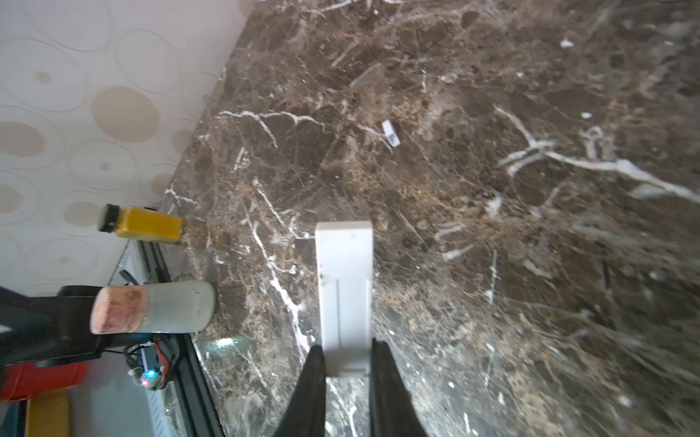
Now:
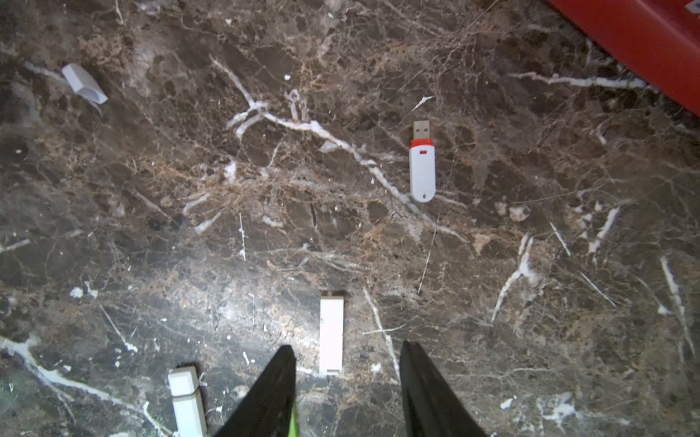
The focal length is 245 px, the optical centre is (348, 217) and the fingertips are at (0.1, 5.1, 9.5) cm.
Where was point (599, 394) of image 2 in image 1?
out of view
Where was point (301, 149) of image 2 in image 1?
[597, 191]
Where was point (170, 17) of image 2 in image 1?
[463, 81]
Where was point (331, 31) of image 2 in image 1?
[668, 59]
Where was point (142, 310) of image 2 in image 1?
[376, 315]
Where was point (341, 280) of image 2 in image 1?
[654, 389]
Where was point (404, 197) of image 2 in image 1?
out of view
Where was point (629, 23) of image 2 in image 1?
out of view
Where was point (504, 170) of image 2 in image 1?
out of view
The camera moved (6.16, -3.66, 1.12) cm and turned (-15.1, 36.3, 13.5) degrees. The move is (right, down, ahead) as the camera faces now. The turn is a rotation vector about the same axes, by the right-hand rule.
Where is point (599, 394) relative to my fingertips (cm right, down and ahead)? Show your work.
In image 1: out of view, so can't triangulate
Estimated depth ≈ 20.5 cm
Right of the camera ≈ 21.1 cm
Down from the camera ≈ 13.9 cm
From the fingertips = (right, down, depth) − fingertips = (21.1, 13.9, 20.5) − (0.1, 5.1, 9.5) = (21.0, 8.8, 11.0) cm
Would the fingertips close on that exact spot? no
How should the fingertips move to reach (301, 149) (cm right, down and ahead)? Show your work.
In image 1: (597, 191)
Lens distortion: small
Without the rotation = (597, 191) rotated by (15.1, -36.3, -13.5) degrees = (380, 110)
Disparity in x = 380 − 301 = 79 px
Pixels from centre = 380 − 348 = 32 px
Depth = (focal length × move right − pixels from centre × move ahead) / disparity = (245 × 6.16 − 32 × 1.12) / 79 = (1509.2 − 35.84) / 79 = 1473.36 / 79 = 18.7 cm
Right of the camera ≈ -3.6 cm
Down from the camera ≈ -4.8 cm
From the fingertips = (right, down, depth) − fingertips = (-3.6, -4.8, 18.7) − (0.1, 5.1, 9.5) = (-3.7, -9.9, 9.2) cm
Would the fingertips close on that exact spot? no
